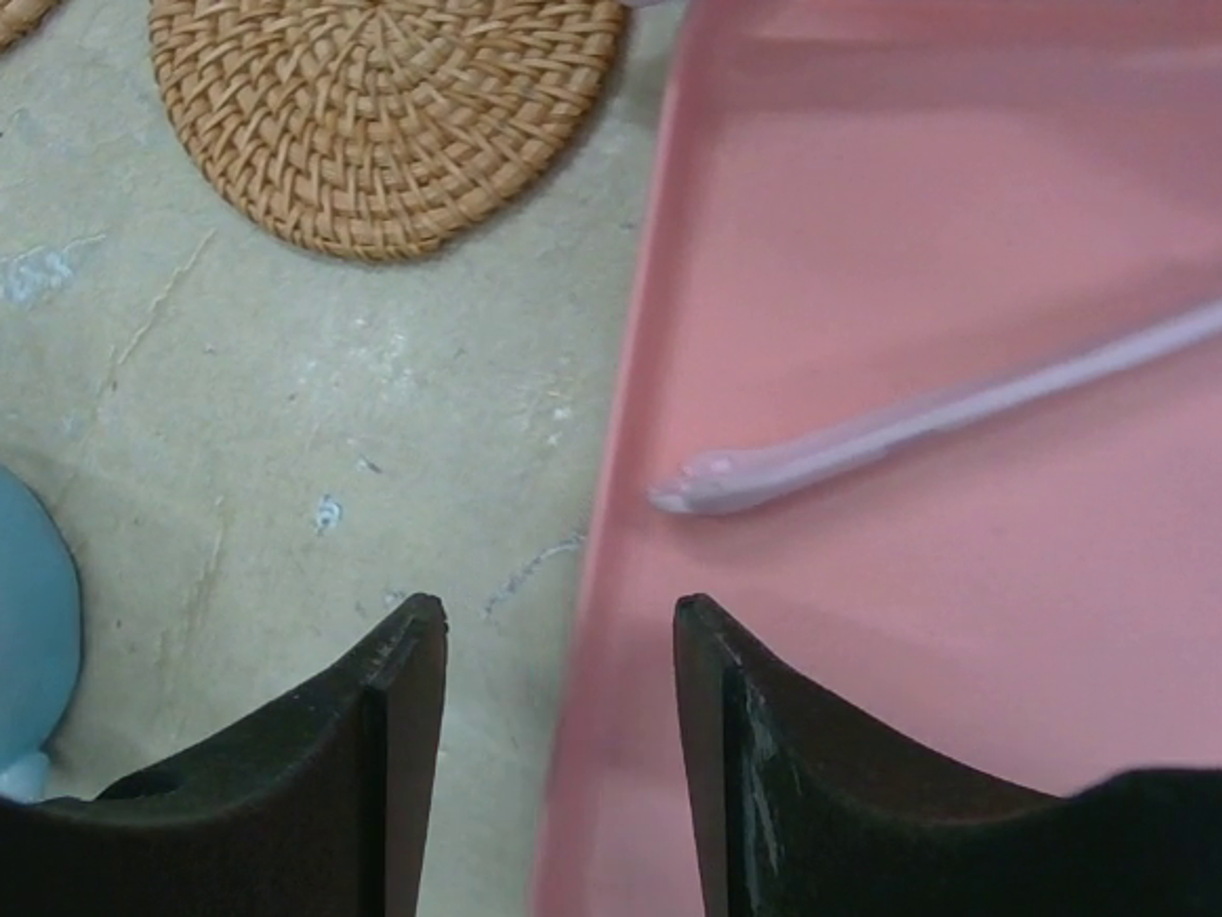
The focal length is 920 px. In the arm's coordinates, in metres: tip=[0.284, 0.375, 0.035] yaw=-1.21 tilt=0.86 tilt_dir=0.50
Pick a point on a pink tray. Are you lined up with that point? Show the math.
Pink tray: pixel (1117, 587)
Where the gripper would land if it went straight down: (584, 591)
Gap right in the picture ≈ 0.097 m
Gap up in the picture ≈ 0.003 m
Picture right, in the arm's axes = (cos(yaw), sin(yaw)) = (cos(-1.21), sin(-1.21)) = (0.353, -0.936)
Picture up, in the arm's axes = (-sin(yaw), cos(yaw)) = (0.936, 0.353)
Move = gap right × picture right + gap up × picture up = 0.097 × (0.353, -0.936) + 0.003 × (0.936, 0.353) = (0.037, -0.090) m
New position = tip + move = (0.284, 0.375) + (0.037, -0.090) = (0.321, 0.285) m
Distance to move = √(0.037² + (-0.090)²) = 0.097 m
Lined up (within 0.02 m)? 0.097 ≥ 0.02, so no
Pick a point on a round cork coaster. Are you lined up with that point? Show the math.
Round cork coaster: pixel (375, 114)
Where the gripper would land if it went straight down: (584, 591)
Gap right in the picture ≈ -0.042 m
Gap up in the picture ≈ 0.095 m
Picture right, in the arm's axes = (cos(yaw), sin(yaw)) = (cos(-1.21), sin(-1.21)) = (0.353, -0.936)
Picture up, in the arm's axes = (-sin(yaw), cos(yaw)) = (0.936, 0.353)
Move = gap right × picture right + gap up × picture up = -0.042 × (0.353, -0.936) + 0.095 × (0.936, 0.353) = (0.074, 0.073) m
New position = tip + move = (0.284, 0.375) + (0.074, 0.073) = (0.358, 0.448) m
Distance to move = √(0.074² + 0.073²) = 0.104 m
Lined up (within 0.02 m)? 0.104 ≥ 0.02, so no
